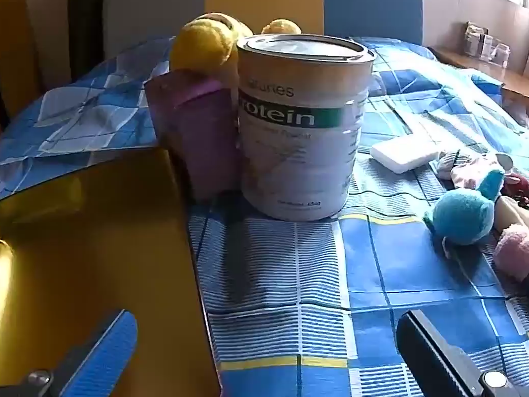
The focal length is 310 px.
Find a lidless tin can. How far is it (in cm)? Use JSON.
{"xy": [301, 85], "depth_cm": 22.5}
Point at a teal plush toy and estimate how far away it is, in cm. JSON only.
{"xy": [462, 215], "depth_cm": 26.1}
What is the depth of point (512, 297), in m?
0.23
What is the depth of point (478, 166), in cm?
29.0
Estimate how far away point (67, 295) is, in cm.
24.7
